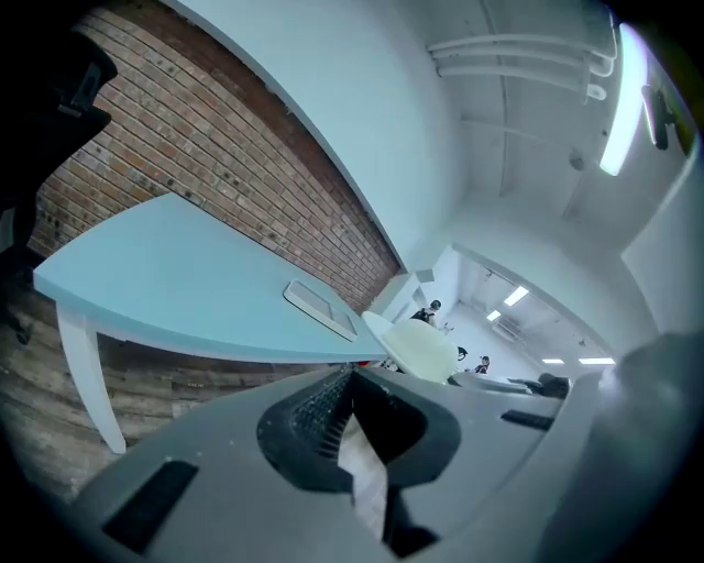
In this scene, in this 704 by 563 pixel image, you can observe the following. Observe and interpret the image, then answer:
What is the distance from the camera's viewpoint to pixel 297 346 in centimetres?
35.1

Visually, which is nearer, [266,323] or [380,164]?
[266,323]

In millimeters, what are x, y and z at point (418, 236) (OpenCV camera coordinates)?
(753, -511, 1763)

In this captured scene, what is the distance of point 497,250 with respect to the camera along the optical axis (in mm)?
1619

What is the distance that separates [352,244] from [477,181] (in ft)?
7.122

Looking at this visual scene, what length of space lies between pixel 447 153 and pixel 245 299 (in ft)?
6.942

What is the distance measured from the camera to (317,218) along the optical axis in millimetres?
1074

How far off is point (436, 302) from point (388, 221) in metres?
2.163

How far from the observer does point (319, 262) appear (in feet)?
4.184

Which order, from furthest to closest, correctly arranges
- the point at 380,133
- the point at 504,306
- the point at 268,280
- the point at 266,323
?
the point at 504,306 > the point at 380,133 > the point at 268,280 > the point at 266,323

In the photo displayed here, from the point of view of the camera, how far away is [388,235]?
143.5 centimetres

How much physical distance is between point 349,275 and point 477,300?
219.54 inches

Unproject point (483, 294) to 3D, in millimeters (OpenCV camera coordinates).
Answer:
(4032, 369, 4300)

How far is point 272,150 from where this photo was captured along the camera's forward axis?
0.690 metres

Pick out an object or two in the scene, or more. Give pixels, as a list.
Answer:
- plate (415,344)
- table (166,287)

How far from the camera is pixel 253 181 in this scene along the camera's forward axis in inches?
28.50

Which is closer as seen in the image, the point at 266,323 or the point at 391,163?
the point at 266,323

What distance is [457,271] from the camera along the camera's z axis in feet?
11.839
